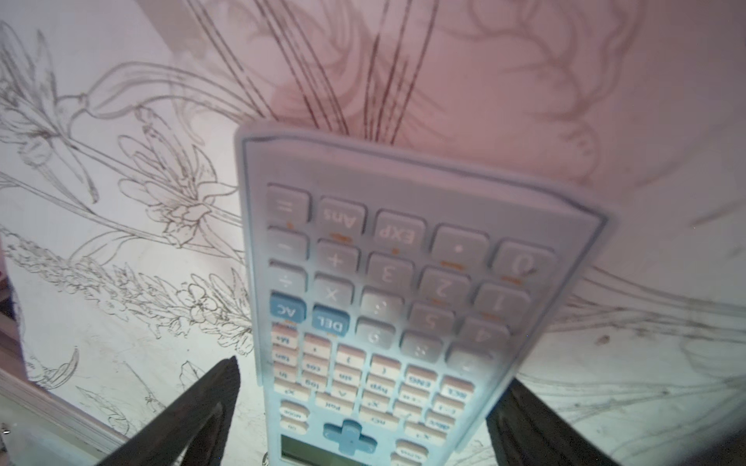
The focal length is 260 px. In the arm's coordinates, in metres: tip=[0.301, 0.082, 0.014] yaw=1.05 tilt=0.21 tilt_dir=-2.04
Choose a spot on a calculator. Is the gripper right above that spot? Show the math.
Calculator: at (394, 390)
Spot straight below the gripper: (356, 378)
Gap right in the picture ~ 0.014 m
Gap up in the picture ~ 0.009 m, after correcting for the viewing angle (in raw pixels, the point is below the landing spot)
Picture right, in the arm's axes = (cos(yaw), sin(yaw)) = (cos(1.05), sin(1.05)) = (0.498, 0.867)
Picture up, in the arm's axes = (-sin(yaw), cos(yaw)) = (-0.867, 0.498)
Move = gap right * picture right + gap up * picture up = 0.014 * (0.498, 0.867) + 0.009 * (-0.867, 0.498) = (-0.001, 0.017) m
Target = tip + move = (0.301, 0.082) + (-0.001, 0.017) = (0.300, 0.099) m
Distance to move = sqrt((-0.001)**2 + 0.017**2) = 0.017 m
Lined up (within 0.02 m)? 0.017 < 0.02, so yes
